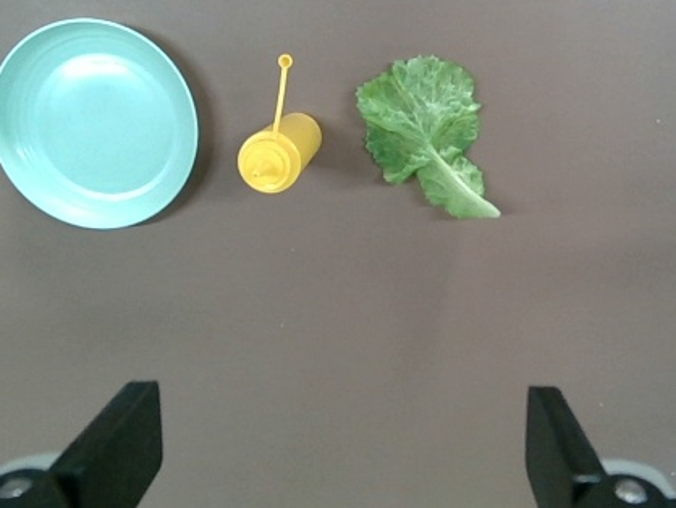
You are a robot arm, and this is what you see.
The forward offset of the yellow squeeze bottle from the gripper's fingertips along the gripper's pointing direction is 305mm.
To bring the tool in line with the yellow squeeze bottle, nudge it left.
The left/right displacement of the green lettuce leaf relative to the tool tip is 39mm right.
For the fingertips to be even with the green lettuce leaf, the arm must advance 436mm.
